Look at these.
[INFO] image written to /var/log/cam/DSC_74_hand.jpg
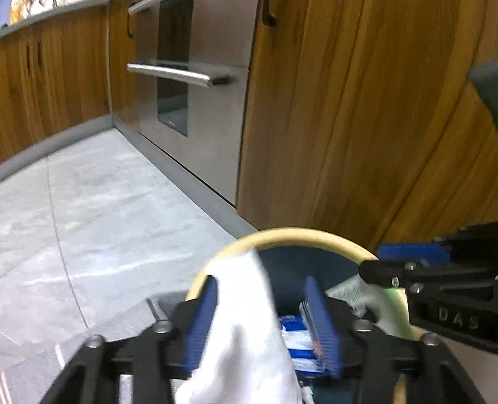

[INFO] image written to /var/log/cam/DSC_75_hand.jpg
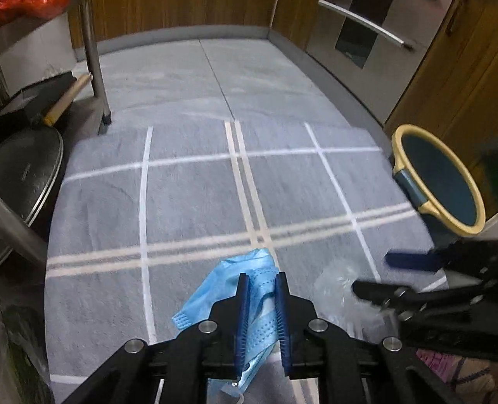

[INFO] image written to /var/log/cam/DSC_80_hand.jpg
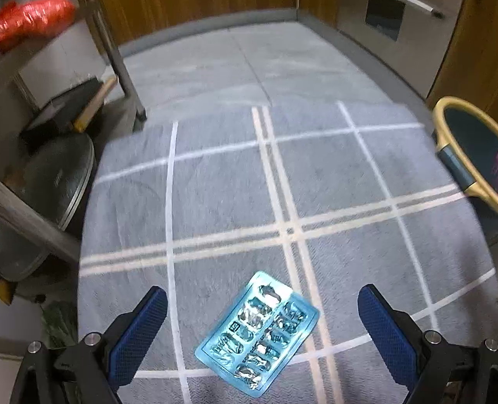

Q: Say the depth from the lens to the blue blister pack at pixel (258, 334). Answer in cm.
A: around 17.4 centimeters
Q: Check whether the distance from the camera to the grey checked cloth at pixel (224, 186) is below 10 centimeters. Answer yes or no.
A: no
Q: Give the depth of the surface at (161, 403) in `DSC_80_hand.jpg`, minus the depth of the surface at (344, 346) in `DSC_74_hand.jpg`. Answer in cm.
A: 8.1 centimeters
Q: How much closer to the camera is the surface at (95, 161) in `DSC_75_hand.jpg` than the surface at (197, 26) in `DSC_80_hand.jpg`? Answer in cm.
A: 82.6 centimeters
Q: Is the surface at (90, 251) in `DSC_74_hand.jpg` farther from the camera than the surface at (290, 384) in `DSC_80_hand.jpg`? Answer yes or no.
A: yes
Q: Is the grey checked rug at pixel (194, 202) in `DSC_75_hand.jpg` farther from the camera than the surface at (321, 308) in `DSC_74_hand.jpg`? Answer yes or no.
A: yes
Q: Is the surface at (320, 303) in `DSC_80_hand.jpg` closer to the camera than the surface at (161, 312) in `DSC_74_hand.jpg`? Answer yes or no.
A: yes
